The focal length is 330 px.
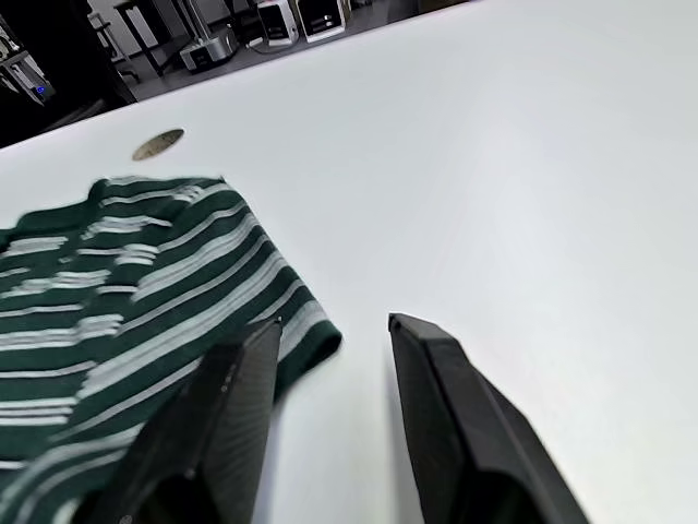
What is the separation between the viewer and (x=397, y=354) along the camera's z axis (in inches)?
3.75

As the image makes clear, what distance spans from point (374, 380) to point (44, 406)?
13.3 centimetres

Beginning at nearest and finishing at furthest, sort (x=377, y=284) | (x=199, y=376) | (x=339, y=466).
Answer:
(x=199, y=376)
(x=339, y=466)
(x=377, y=284)

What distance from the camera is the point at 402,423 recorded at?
103mm

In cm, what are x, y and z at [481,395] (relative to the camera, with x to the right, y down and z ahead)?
(2.5, 2.1, 6.2)

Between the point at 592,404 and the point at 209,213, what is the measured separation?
0.597 feet

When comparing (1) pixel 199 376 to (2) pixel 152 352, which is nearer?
(1) pixel 199 376

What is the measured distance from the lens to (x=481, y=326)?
11.0cm

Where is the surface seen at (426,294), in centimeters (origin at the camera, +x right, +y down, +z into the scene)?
(2.9, 0.4, 12.0)

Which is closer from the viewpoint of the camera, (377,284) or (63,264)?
(377,284)

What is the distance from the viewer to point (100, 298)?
160 millimetres

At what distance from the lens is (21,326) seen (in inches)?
6.54

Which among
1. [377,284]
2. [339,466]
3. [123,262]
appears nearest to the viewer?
[339,466]

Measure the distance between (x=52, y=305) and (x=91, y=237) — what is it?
4.8 centimetres

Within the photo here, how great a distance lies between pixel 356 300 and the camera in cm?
12.5

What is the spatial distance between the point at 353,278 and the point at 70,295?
15.4 cm

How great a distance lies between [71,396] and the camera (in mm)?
129

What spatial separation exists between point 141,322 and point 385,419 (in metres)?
0.113

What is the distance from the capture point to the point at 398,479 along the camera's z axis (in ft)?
0.289

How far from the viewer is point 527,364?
100mm

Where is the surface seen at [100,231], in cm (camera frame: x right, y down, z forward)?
(-14.8, -3.1, 19.9)

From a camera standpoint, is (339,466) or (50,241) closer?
(339,466)

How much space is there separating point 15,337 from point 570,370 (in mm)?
238
